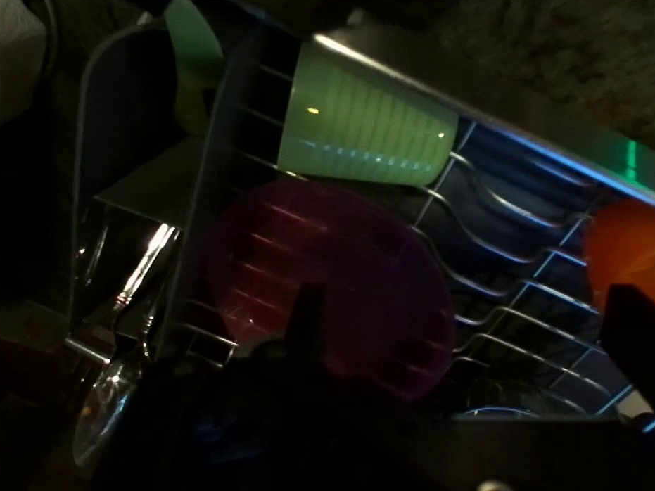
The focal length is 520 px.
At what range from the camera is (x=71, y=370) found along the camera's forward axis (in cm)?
52.1

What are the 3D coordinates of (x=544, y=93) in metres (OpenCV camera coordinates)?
(0.140, -0.098, 0.325)

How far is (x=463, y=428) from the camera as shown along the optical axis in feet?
0.283

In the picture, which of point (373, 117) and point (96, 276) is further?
point (96, 276)

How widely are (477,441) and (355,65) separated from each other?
0.622 ft

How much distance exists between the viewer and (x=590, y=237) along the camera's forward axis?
29.9cm

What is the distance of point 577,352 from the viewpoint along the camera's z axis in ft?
1.259

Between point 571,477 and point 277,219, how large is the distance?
0.996 feet

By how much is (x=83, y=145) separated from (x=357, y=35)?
0.135 metres

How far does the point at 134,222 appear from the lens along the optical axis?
12.17 inches

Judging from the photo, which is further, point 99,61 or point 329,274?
point 329,274

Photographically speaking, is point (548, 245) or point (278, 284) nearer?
point (548, 245)

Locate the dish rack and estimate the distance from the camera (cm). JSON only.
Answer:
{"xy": [523, 286], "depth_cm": 37.1}

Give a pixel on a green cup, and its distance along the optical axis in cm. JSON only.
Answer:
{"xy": [368, 124], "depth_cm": 24.7}

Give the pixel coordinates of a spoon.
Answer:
[111,406]

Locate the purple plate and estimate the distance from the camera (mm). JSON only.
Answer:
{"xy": [361, 245], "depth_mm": 361}

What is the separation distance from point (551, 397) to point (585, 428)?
1.171 ft

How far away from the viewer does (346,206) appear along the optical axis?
34.6 cm

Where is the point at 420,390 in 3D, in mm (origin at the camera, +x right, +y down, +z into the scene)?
(70, 110, 386)

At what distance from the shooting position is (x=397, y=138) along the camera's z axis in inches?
9.92

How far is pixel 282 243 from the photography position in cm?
37.9
